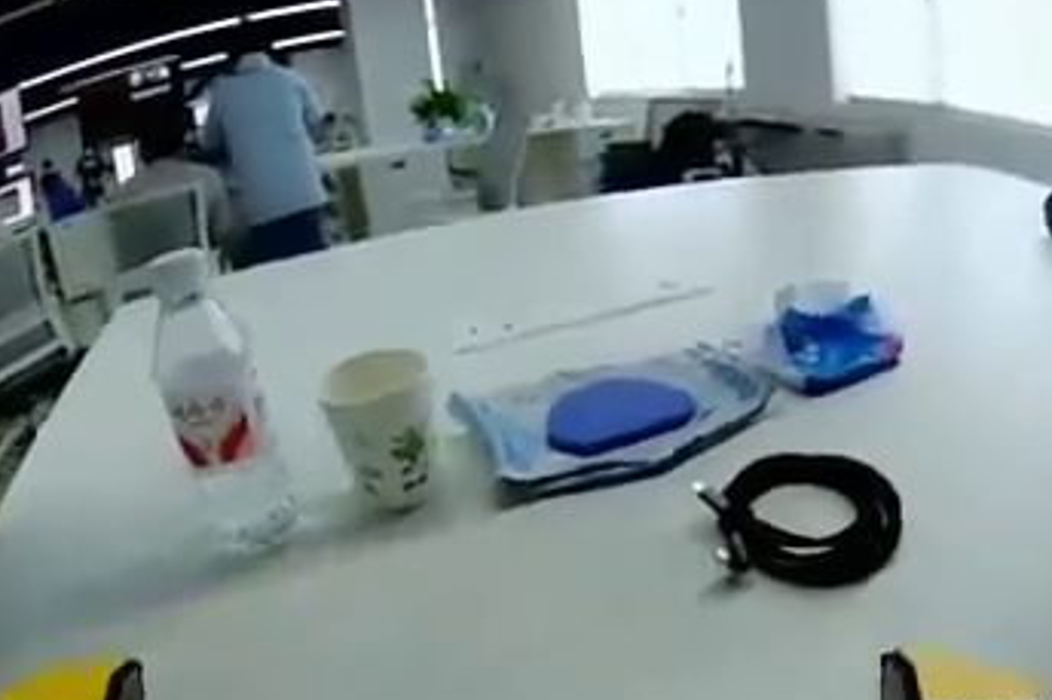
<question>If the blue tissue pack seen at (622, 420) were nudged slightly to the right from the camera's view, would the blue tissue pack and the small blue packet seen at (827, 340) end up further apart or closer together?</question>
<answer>closer together</answer>
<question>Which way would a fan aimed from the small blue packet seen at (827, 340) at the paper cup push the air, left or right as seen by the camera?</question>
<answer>left</answer>
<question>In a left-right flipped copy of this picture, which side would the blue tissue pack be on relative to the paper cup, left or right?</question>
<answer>left</answer>
